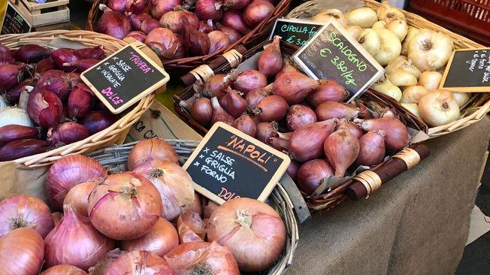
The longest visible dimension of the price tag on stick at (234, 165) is 0.5 ft.
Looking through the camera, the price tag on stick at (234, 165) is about 4.5 ft away.
